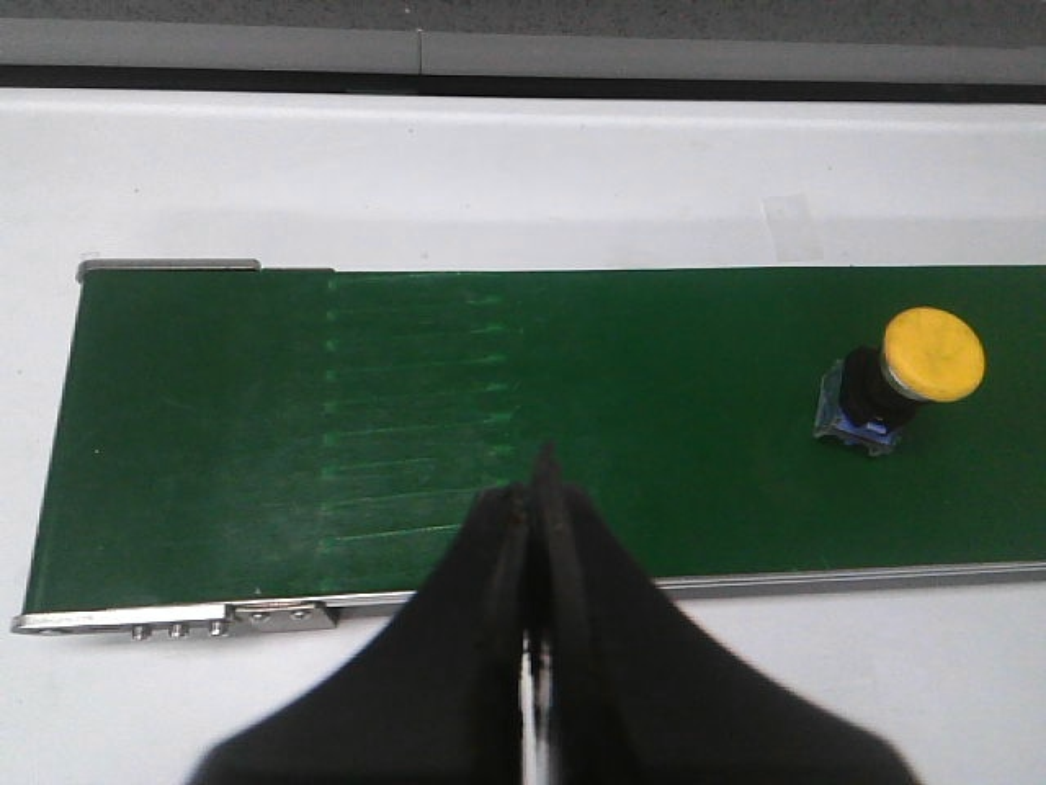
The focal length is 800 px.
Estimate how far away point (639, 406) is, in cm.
36.3
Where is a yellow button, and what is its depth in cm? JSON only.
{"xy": [932, 350], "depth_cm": 30.4}
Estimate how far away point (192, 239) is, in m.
0.446
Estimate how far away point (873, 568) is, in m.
0.341
